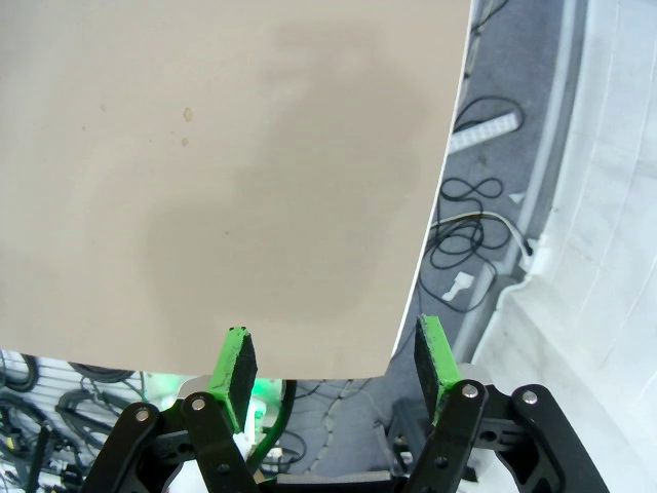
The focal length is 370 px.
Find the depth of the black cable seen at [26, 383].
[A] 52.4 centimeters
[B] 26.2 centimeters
[A] 52.4 centimeters
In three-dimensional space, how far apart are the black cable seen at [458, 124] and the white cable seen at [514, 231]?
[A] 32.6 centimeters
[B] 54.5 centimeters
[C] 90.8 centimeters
[B] 54.5 centimeters
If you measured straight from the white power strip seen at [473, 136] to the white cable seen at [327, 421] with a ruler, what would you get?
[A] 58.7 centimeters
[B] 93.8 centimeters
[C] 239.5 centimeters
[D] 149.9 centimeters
[D] 149.9 centimeters
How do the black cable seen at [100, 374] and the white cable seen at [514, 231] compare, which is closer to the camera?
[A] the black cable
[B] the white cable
[A] the black cable
